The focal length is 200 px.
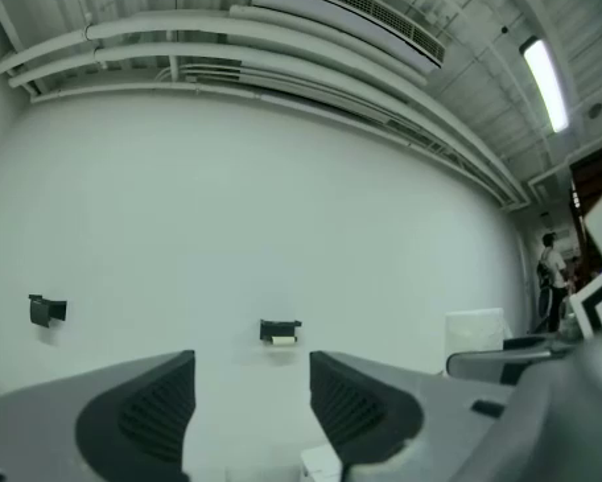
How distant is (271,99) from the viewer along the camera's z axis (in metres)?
1.200

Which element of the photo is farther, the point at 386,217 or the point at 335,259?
the point at 386,217

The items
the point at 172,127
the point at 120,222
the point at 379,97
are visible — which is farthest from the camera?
the point at 379,97

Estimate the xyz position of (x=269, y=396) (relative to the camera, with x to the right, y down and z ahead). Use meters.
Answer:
(-0.120, 0.744, 0.785)

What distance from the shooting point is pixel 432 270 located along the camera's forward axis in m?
1.482

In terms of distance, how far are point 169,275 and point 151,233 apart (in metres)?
0.229

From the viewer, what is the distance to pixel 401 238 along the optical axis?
1.411 m

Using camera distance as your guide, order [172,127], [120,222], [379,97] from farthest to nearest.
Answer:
[379,97], [172,127], [120,222]

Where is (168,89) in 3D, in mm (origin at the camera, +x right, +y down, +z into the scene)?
(-867, -1101, 1018)

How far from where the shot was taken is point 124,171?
0.782 meters

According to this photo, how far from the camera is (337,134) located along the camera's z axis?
1460 millimetres

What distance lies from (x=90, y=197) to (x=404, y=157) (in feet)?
7.729

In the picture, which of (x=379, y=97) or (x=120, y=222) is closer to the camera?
(x=120, y=222)

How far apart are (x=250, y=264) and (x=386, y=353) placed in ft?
3.237

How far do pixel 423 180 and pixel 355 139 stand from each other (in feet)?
2.553

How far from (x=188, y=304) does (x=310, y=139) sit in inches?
50.41

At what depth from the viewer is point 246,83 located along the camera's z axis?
1.213 meters

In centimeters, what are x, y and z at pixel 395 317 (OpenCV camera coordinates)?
(61.9, 47.8, 120.6)

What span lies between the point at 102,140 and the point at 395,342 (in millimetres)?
2202

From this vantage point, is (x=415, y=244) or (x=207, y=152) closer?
(x=207, y=152)

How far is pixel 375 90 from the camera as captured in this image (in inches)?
48.05

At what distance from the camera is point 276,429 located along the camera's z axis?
746 mm

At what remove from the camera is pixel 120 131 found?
0.819 m
